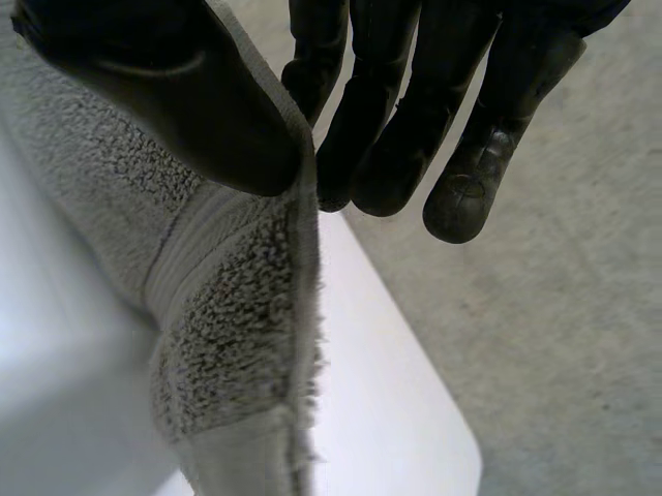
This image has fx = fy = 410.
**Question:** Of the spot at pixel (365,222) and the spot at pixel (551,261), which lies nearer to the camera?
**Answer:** The spot at pixel (551,261)

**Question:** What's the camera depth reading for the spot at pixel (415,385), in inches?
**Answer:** Approximately 26.0 in

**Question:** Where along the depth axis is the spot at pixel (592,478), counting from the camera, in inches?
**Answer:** Approximately 25.1 in

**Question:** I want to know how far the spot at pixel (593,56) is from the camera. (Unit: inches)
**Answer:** Approximately 22.6 in

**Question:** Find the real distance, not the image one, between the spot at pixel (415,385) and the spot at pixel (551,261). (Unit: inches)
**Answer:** Approximately 11.4 in

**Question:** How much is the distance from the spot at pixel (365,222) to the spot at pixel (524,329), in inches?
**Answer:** Approximately 12.7 in

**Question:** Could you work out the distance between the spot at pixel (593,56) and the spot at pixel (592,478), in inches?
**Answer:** Approximately 25.3 in

